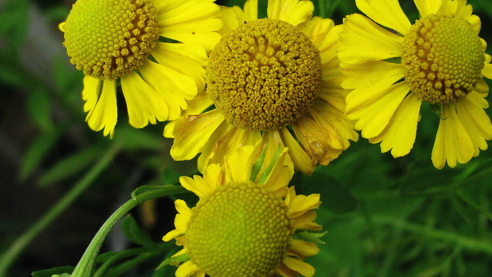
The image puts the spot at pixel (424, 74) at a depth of 8.5 cm.
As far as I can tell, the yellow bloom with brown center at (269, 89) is 8.4 cm from the camera.
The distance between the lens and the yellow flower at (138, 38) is 9.1 cm.
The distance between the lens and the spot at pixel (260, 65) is 8.5 cm.
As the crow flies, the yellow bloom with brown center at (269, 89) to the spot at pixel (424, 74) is 1.8 cm.
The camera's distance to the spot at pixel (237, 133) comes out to 9.0 cm.
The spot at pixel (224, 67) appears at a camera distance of 8.5 cm.
